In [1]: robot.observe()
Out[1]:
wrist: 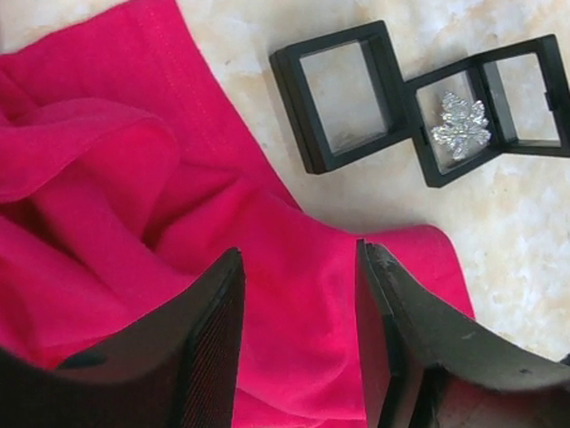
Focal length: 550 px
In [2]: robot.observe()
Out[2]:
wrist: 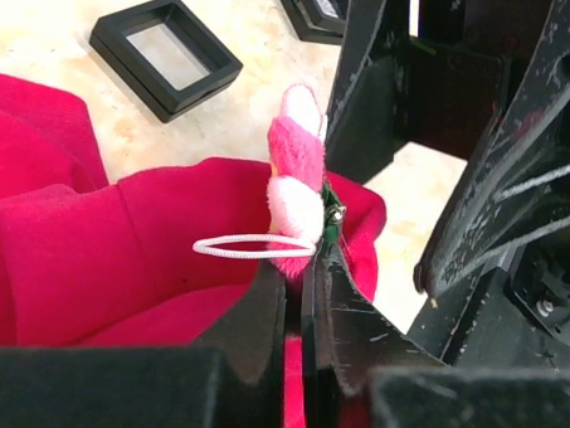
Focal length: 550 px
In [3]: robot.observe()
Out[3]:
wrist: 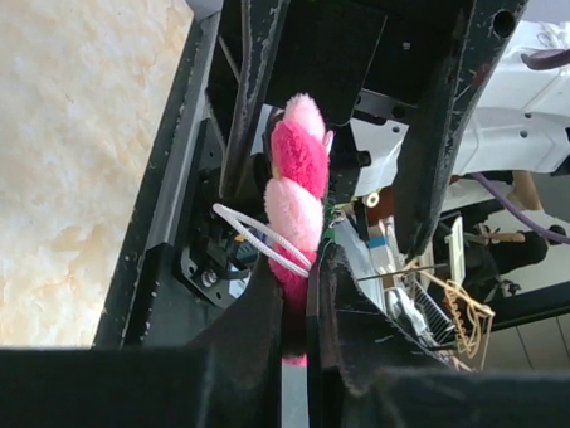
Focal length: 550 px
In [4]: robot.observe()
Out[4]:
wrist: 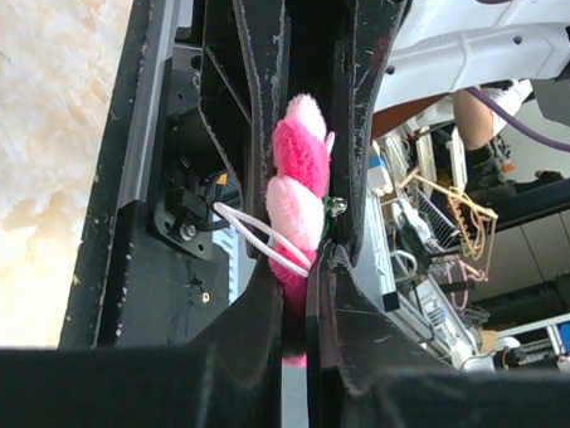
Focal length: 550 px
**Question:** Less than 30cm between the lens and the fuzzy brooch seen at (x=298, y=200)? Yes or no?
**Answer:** yes

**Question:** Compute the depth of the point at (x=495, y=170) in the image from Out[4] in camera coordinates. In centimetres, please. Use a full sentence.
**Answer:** In camera coordinates, the point at (x=495, y=170) in the image from Out[4] has a depth of 419.2cm.

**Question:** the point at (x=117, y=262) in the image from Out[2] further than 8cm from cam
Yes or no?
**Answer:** yes

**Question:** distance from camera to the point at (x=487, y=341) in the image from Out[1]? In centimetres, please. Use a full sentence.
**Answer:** The camera's distance to the point at (x=487, y=341) in the image from Out[1] comes out to 8.8cm.

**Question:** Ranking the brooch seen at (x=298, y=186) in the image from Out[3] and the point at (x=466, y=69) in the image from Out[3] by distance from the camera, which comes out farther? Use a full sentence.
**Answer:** Of the brooch seen at (x=298, y=186) in the image from Out[3] and the point at (x=466, y=69) in the image from Out[3], the one sitting further away is the point at (x=466, y=69) in the image from Out[3].

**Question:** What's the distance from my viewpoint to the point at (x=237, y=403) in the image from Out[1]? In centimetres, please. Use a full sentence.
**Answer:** Looking through the camera, the point at (x=237, y=403) in the image from Out[1] is about 24.9cm away.

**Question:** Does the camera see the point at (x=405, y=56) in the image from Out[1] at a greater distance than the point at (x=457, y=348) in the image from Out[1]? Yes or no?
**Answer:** yes

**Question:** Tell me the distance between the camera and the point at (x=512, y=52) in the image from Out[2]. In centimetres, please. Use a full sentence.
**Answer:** Looking through the camera, the point at (x=512, y=52) in the image from Out[2] is about 19.2cm away.

